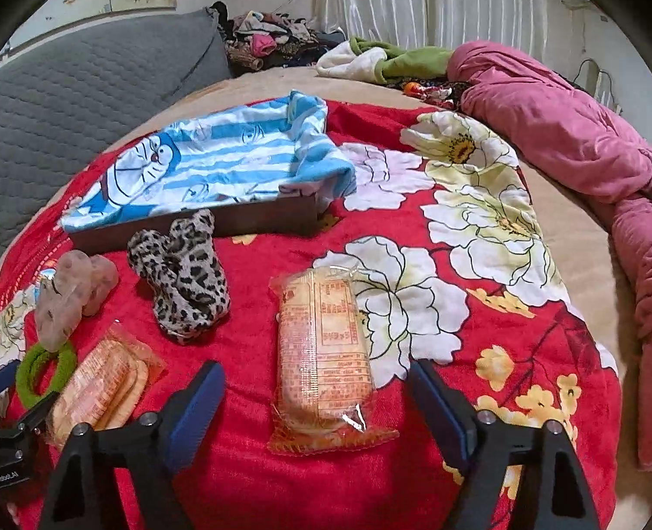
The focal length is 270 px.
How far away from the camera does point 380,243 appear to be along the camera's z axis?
175 mm

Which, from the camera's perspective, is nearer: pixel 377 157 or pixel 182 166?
pixel 377 157

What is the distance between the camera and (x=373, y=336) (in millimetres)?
136

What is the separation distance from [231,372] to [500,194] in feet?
0.940

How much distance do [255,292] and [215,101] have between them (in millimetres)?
799

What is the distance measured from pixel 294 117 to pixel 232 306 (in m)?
0.282

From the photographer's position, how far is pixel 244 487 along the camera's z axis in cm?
8.6

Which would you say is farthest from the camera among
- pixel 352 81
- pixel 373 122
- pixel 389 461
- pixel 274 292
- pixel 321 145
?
pixel 352 81

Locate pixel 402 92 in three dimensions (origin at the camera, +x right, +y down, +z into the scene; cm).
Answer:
(23.1, -52.8, 66.2)

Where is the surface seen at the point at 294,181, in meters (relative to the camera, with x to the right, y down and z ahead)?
(-0.022, -0.059, 0.180)

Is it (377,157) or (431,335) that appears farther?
(377,157)

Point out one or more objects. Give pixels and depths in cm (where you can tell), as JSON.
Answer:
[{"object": "pink quilt", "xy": [581, 135]}, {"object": "blue striped cartoon cloth", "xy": [216, 161], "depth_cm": 32.0}, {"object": "wrapped cracker pack", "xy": [321, 334], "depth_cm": 11.5}, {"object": "dark shallow box", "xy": [242, 224], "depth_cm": 20.6}]

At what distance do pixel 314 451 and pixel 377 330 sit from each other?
7.0 centimetres

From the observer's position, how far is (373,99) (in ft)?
1.827

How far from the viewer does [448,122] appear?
0.848 feet

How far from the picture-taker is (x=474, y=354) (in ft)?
0.364

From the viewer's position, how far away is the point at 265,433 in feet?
0.347

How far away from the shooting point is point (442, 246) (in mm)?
177
